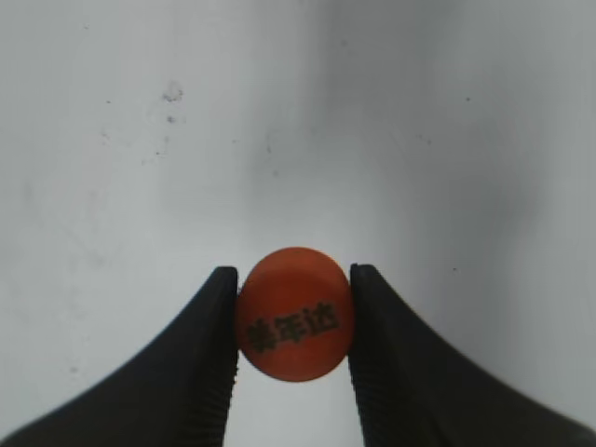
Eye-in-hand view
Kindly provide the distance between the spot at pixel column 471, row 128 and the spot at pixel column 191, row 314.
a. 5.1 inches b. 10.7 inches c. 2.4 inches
a
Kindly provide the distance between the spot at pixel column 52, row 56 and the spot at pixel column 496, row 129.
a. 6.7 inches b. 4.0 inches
a
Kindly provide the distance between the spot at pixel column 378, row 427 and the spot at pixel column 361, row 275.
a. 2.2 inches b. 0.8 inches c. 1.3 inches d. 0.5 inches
c
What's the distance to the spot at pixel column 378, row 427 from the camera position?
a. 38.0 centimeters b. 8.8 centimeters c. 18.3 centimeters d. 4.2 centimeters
b
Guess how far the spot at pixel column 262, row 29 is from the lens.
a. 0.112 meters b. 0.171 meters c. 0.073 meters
b
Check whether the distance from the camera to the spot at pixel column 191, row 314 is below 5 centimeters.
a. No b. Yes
a
